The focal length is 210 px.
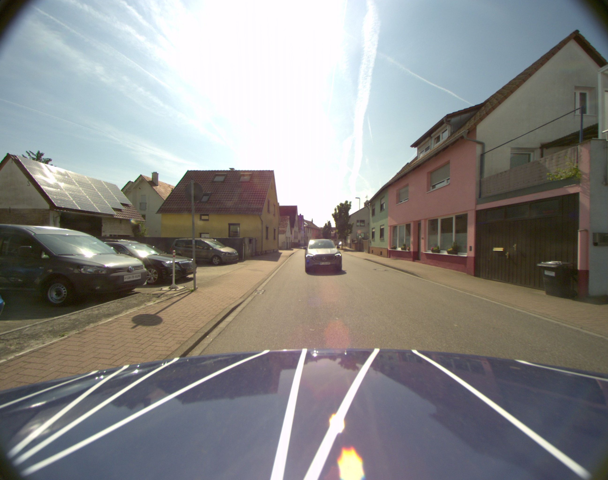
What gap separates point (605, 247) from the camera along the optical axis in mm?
5228

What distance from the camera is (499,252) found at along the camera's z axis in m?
7.79

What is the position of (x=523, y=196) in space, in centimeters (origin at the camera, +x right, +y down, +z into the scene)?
(714, -148, 698)

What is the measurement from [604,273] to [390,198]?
13.2 m

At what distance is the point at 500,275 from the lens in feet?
25.5

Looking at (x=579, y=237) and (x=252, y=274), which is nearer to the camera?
(x=579, y=237)

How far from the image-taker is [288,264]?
15.1m

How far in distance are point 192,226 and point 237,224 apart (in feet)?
13.5

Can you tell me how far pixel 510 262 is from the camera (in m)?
7.43

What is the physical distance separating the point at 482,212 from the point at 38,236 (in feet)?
45.6

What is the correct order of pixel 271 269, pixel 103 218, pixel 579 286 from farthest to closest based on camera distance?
pixel 103 218 → pixel 271 269 → pixel 579 286

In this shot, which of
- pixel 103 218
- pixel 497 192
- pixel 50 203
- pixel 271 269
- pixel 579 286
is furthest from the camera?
pixel 103 218

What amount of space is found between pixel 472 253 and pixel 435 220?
395cm

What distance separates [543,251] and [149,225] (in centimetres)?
3821

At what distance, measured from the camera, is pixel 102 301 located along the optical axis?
15.0ft

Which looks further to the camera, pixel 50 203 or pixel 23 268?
pixel 50 203

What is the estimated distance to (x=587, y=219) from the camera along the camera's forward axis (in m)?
5.41

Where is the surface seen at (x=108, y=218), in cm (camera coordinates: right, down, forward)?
(-1866, -229, 2019)

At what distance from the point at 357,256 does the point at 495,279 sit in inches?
525

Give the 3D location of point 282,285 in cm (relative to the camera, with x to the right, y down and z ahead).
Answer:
(-85, 162, 808)

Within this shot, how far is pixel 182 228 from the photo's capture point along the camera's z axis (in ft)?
62.5

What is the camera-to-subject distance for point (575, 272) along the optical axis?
5643mm

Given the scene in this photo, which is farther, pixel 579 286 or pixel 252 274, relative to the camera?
pixel 252 274
